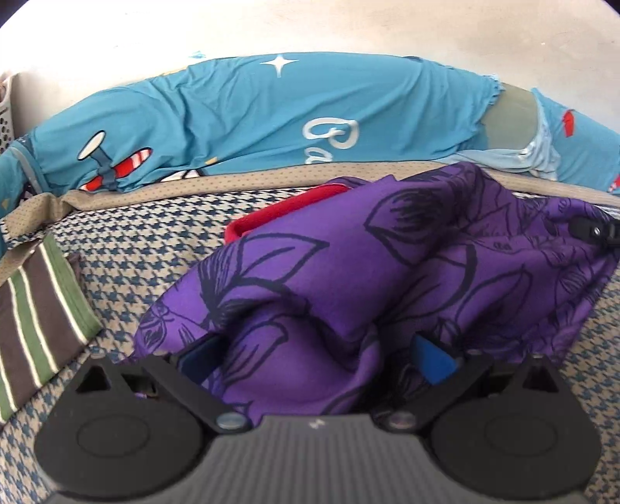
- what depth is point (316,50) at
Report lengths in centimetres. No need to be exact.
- 37 centimetres
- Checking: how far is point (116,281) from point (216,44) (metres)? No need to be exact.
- 0.39 metres
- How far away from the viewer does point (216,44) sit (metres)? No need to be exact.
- 0.34 metres
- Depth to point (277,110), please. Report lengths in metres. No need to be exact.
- 0.35 metres
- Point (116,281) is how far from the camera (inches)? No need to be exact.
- 11 inches
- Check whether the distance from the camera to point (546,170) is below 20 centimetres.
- nope
